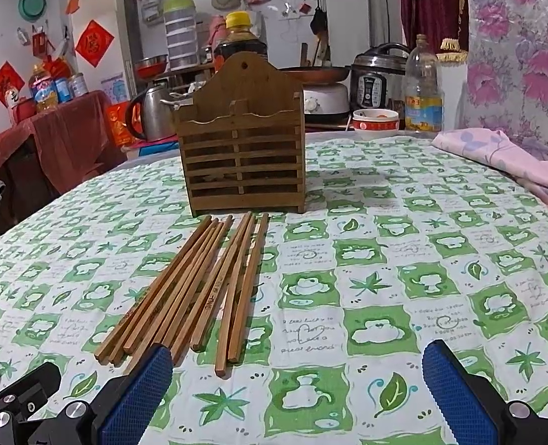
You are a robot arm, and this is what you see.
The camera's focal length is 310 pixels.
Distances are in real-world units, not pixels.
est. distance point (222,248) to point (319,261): 10 cm
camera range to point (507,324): 16 cm
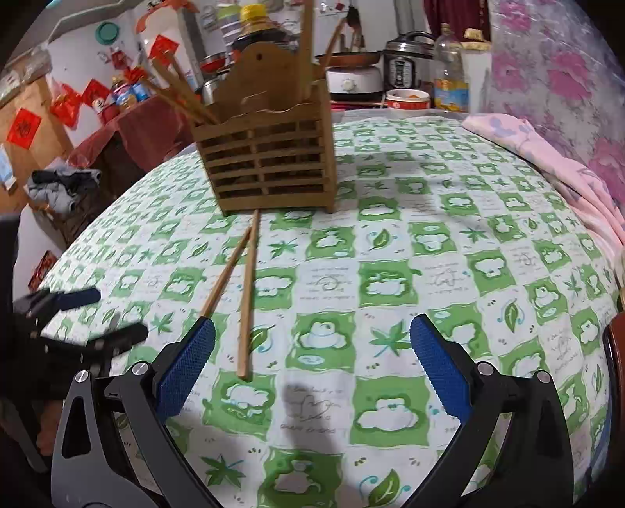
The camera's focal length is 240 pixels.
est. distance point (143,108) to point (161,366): 202 cm
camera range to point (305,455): 10 cm
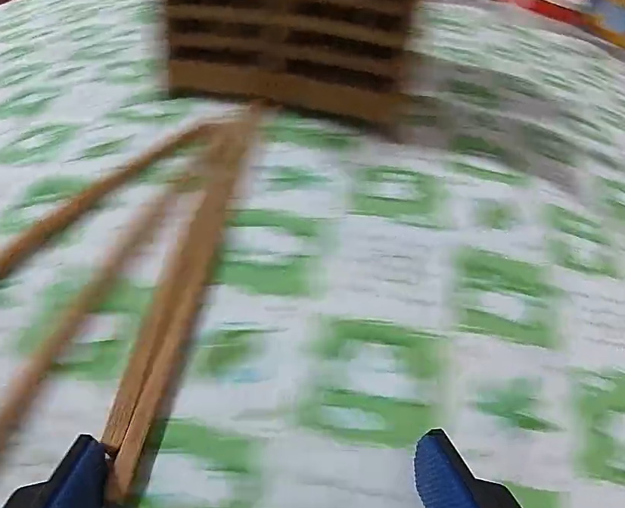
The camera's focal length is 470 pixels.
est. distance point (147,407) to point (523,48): 49 cm
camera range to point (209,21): 22 cm
